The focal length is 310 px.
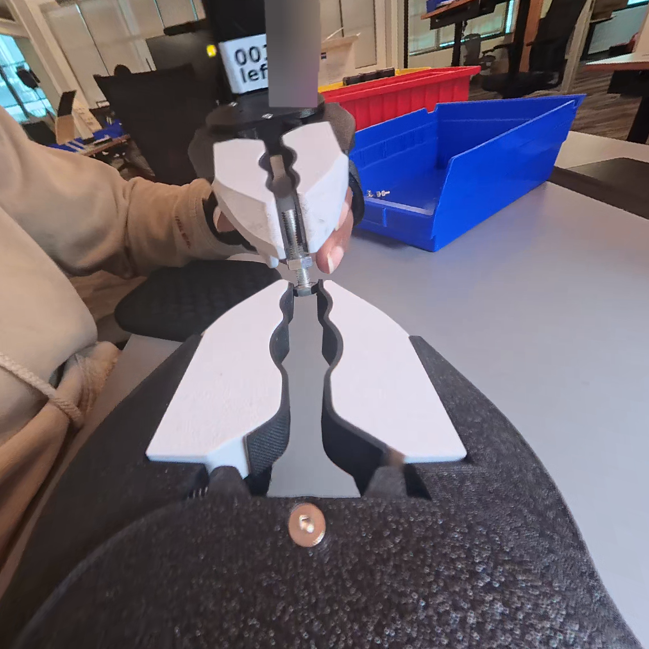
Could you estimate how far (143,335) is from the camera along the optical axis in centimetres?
31.3

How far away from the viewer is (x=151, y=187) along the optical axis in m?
0.36

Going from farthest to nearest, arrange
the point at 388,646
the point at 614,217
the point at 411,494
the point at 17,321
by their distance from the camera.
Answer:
the point at 614,217 → the point at 17,321 → the point at 411,494 → the point at 388,646

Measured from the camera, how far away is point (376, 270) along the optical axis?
13.60 inches

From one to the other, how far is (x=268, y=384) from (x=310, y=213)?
0.234 ft

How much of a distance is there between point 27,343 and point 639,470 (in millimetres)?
373

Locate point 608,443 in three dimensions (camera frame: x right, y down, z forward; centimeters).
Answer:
(15.3, 6.2, 18.5)

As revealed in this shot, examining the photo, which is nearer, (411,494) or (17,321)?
(411,494)

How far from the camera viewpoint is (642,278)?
0.28 metres

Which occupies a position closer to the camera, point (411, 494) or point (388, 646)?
point (388, 646)

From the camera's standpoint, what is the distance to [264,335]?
0.310ft

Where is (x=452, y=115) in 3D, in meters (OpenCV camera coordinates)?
(0.210, -0.353, 0.516)

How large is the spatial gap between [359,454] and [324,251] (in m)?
0.12

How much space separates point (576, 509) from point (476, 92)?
6.46 metres

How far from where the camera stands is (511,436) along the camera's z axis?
0.234 feet

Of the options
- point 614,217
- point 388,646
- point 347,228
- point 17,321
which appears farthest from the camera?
point 614,217

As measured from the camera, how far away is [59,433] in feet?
0.69

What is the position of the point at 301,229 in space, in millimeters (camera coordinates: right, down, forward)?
(-10, -38, 121)

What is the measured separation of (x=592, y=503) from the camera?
0.545 feet

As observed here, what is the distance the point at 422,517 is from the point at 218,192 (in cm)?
13.8

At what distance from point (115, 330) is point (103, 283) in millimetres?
2227

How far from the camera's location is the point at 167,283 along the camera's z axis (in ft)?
1.16

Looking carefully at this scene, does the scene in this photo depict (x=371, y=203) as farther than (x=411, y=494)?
Yes
